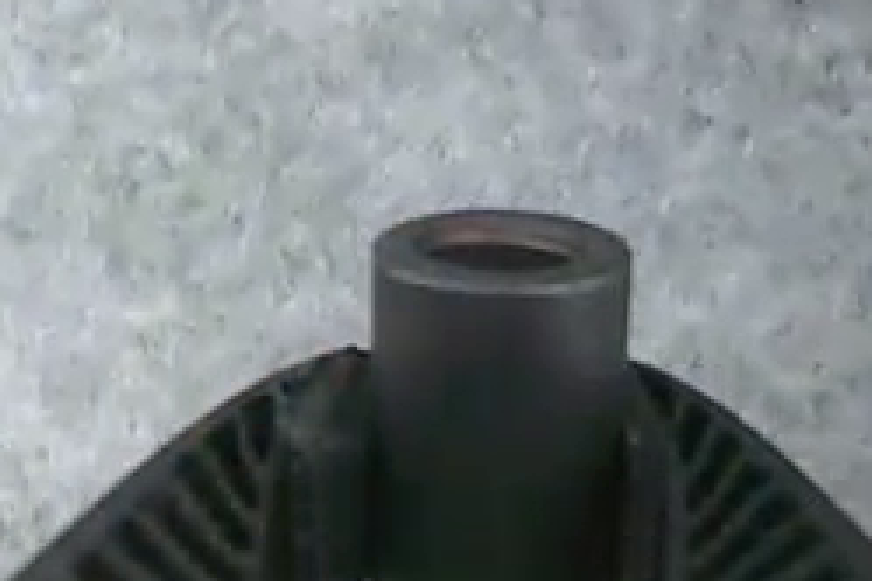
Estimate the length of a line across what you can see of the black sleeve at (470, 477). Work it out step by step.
Real size ≈ 1.9 cm
Edge pixels: (379, 477), (628, 477)
Size in the image = 628 − 379 = 249 px
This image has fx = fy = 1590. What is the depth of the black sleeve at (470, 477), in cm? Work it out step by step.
Depth = focal length × real size / size in the image = 1590 × 1.9 / 249 = 12.1 cm
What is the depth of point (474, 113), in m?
0.209
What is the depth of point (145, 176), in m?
0.215
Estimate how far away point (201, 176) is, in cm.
21.4
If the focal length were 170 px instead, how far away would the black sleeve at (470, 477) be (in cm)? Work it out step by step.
Depth = focal length × real size / size in the image = 170 × 1.9 / 249 = 1.3 cm
